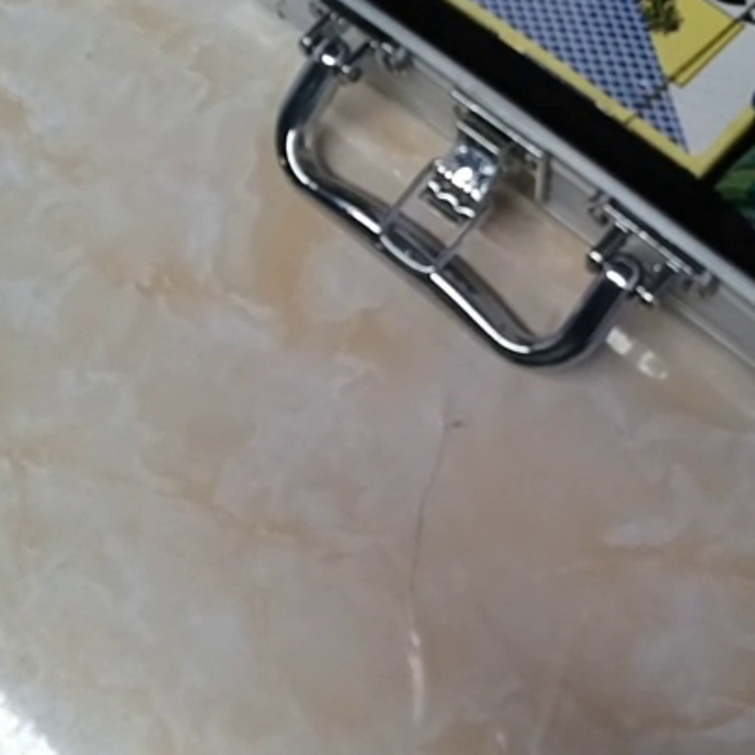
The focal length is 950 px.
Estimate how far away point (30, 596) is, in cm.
21.6
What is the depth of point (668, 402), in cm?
23.1
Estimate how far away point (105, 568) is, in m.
0.218
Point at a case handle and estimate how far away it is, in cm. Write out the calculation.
Pixel: (417, 251)
Edge pixels: (393, 266), (485, 155)
Apparent span = √((485 - 393)² + (266 - 155)²) = 144 px
Physical span ≈ 3.5 cm
Depth = focal length × physical span / apparent span = 950 × 3.5 / 144 = 23.1 cm
